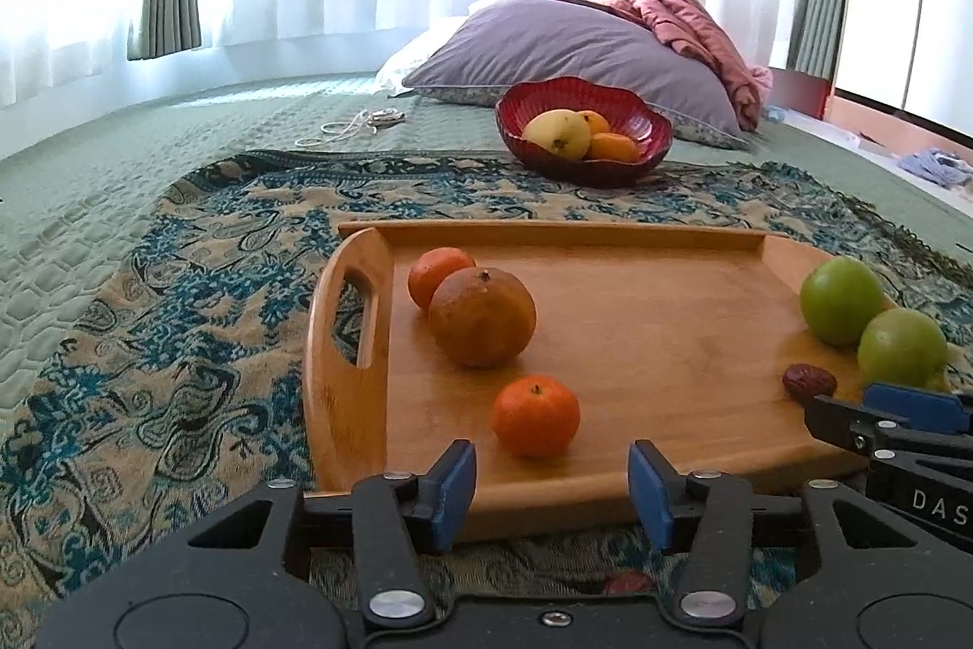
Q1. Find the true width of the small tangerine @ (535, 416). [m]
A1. 0.035 m

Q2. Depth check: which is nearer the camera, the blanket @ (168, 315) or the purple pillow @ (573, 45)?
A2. the blanket

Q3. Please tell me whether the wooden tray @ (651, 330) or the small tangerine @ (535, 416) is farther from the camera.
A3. the wooden tray

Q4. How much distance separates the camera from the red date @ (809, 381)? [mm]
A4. 255 mm

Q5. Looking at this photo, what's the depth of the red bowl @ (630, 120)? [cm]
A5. 65.0 cm

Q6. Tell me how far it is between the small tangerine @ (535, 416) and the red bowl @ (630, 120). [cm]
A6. 54.8 cm

